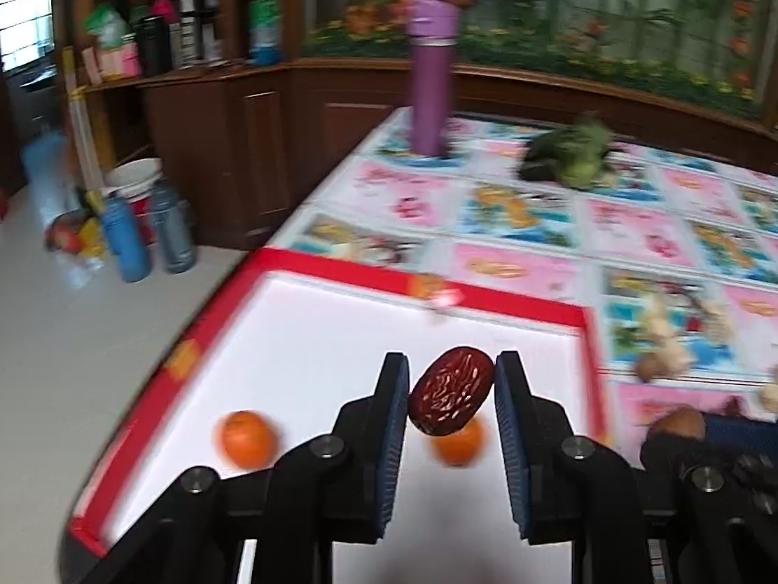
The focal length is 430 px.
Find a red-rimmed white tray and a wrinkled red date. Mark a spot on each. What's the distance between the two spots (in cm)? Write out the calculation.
Red-rimmed white tray: pixel (510, 305), depth ~ 32.0 cm
Wrinkled red date: pixel (452, 390), depth ~ 11.7 cm
Difference in the image plane ~ 4.5 cm
Depth difference = 32.0 - 11.7 = 20.3 cm
Distance = sqrt(difference in the image plane**2 + depth difference**2) = sqrt(4.5**2 + 20.3**2) = 20.8 cm
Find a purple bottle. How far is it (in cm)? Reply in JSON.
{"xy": [429, 77], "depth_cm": 54.4}
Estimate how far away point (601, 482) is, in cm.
6.7
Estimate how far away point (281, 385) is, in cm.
25.2
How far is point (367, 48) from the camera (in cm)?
132.8
